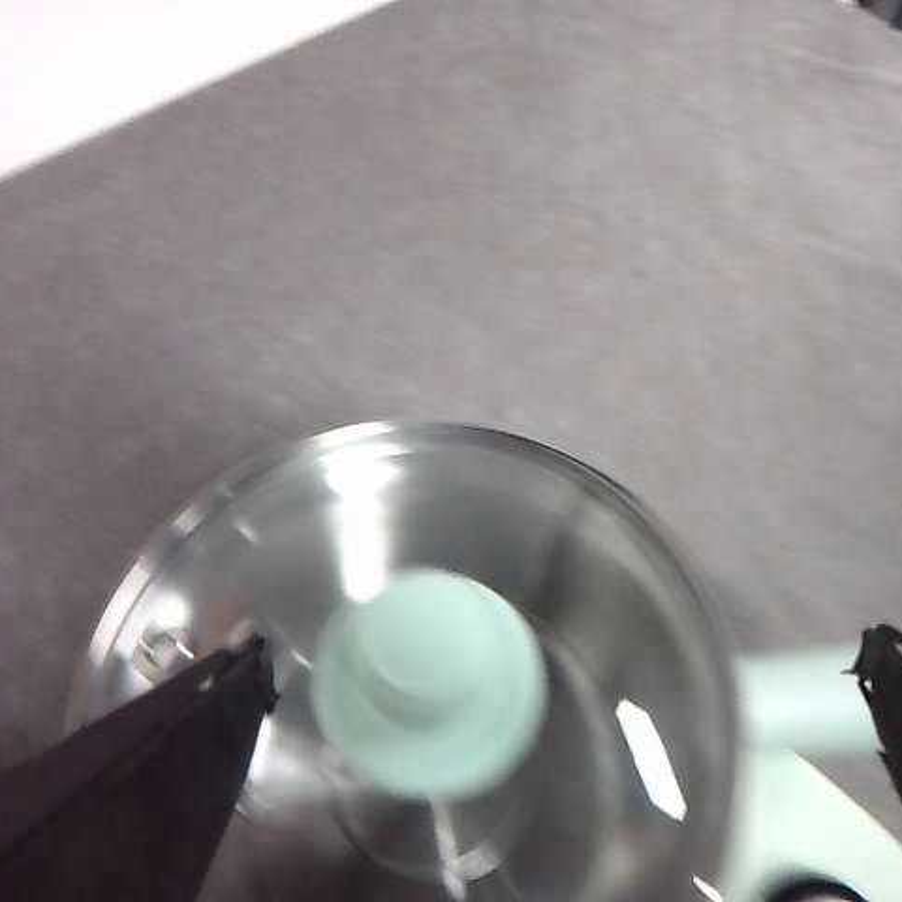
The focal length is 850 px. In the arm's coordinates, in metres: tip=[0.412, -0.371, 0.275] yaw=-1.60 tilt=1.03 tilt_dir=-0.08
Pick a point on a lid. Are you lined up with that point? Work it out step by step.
Lid: pixel (502, 722)
Where the gripper would land if lowered straight down: (533, 875)
Error right in the picture ≈ -0.009 m
Error up in the picture ≈ 0.016 m
Picture right, in the arm's axes = (cos(yaw), sin(yaw)) = (cos(-1.60), sin(-1.60)) = (-0.029, -1.000)
Picture up, in the arm's axes = (-sin(yaw), cos(yaw)) = (1.000, -0.029)
Move = error right × picture right + error up × picture up = -0.009 × (-0.029, -1.000) + 0.016 × (1.000, -0.029) = (0.016, 0.009) m
Goal = tip + move = (0.412, -0.371) + (0.016, 0.009) = (0.428, -0.362) m
Distance to move = √(0.016² + 0.009²) = 0.018 m
Lined up (within 0.02 m)? 0.018 < 0.02, so yes
